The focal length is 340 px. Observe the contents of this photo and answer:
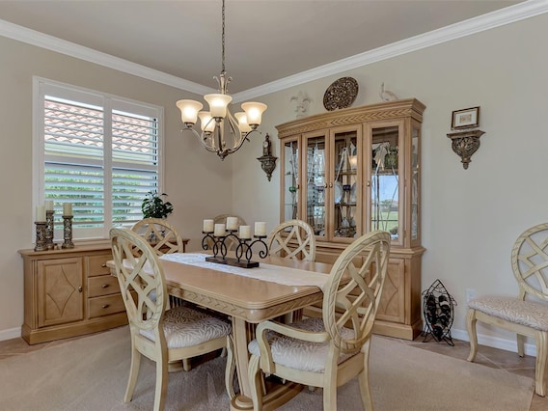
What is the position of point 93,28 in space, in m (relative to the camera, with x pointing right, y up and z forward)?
(-1.60, 1.56, 2.99)

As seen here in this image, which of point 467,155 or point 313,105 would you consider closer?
point 467,155

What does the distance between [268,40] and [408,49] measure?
1.34 metres

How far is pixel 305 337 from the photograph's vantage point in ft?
4.96

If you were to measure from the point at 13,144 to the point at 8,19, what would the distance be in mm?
1046

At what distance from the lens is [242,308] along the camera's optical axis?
57.1 inches

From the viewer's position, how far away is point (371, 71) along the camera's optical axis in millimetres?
3466

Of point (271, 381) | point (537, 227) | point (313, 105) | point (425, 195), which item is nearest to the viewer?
point (271, 381)

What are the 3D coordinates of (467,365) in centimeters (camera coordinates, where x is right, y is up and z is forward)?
(143, -118, 247)

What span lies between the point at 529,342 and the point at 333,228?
1.82 meters

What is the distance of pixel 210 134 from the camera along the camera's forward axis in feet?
8.45

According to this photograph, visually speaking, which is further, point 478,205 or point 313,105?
point 313,105

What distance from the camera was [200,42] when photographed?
3.22 metres

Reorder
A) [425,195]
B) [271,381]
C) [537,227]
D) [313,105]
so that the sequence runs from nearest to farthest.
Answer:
[271,381] → [537,227] → [425,195] → [313,105]

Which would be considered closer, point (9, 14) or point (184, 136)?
point (9, 14)

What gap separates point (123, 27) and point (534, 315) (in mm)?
3838

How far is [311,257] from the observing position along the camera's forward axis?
105 inches

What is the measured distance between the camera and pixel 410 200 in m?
3.01

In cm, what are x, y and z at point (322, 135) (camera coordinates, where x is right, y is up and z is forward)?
(51, 73, 349)

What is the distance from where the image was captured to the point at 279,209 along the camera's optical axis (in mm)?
4281

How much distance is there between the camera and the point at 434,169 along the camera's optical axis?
122 inches

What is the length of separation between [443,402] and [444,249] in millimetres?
1414

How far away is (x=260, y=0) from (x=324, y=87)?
1.48 metres
